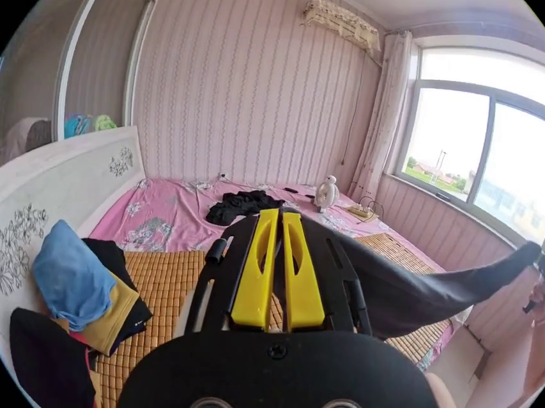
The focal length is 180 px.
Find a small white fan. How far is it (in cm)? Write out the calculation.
Pixel: (326, 194)
Edges: (315, 205), (336, 185)
Size in pixels = √((336 - 315)² + (205 - 185)²) = 29 px
Actual size ≈ 28.7 cm
Distance from the camera = focal length × actual size / size in pixels = 180 × 28.7 / 29 = 178.1 cm
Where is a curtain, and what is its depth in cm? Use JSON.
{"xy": [384, 108], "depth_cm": 205.1}
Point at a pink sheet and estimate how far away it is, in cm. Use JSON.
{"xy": [160, 207], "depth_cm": 126.9}
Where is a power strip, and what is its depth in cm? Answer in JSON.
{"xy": [361, 210], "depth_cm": 183.0}
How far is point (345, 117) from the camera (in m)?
2.21
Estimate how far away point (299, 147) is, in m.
2.21
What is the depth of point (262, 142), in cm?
202.9
